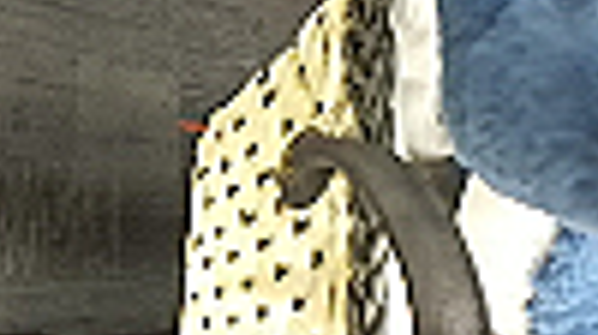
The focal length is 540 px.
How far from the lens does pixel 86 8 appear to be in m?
0.828

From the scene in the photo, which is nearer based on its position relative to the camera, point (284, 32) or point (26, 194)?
point (26, 194)

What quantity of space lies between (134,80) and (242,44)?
209 mm

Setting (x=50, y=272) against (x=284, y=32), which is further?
(x=284, y=32)

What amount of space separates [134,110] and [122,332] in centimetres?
33.4

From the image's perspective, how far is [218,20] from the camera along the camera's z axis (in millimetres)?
947

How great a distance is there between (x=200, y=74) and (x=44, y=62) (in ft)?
0.771

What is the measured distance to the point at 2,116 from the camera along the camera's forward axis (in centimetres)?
74.3

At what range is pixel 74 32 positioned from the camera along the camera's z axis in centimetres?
81.3

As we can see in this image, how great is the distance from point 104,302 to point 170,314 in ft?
0.329

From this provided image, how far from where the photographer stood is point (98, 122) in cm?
81.0

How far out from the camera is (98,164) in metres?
0.800

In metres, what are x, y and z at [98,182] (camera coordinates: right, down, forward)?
(-0.293, 0.023, 0.796)

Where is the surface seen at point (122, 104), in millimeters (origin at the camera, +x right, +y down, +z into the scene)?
(-268, -95, 833)

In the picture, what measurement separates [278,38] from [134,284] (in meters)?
0.503

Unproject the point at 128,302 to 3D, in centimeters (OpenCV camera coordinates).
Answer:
(-25.3, 20.0, 79.0)

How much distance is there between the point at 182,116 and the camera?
882 millimetres

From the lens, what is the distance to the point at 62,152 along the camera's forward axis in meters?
0.776

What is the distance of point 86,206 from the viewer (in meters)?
0.782

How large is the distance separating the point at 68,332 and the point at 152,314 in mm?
118
